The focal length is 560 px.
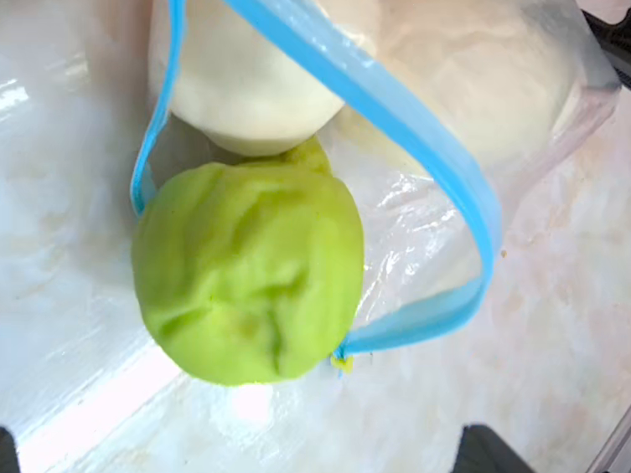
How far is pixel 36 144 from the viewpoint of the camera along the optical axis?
17.3 centimetres

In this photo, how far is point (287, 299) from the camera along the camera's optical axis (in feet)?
0.535

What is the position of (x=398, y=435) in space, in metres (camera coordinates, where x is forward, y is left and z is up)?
(0.315, -0.039, -0.092)

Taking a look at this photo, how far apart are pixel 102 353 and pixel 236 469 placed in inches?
3.22

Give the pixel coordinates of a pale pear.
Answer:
(266, 49)

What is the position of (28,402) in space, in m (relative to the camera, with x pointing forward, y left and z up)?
(0.189, 0.097, -0.051)

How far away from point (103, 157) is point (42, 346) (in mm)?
63

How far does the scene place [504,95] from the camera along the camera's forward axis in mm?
192

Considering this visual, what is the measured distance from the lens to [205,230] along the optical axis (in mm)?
157

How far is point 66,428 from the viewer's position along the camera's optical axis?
199 millimetres

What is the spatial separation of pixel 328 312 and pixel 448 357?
0.179 meters

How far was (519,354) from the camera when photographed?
0.378 meters

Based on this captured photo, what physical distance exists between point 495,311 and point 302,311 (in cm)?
21.9

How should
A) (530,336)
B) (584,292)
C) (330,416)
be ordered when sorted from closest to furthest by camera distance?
(330,416)
(530,336)
(584,292)

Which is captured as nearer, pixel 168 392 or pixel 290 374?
pixel 290 374

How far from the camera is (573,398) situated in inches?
16.79

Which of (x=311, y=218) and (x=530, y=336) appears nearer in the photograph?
(x=311, y=218)

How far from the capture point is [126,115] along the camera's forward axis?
19.0 centimetres
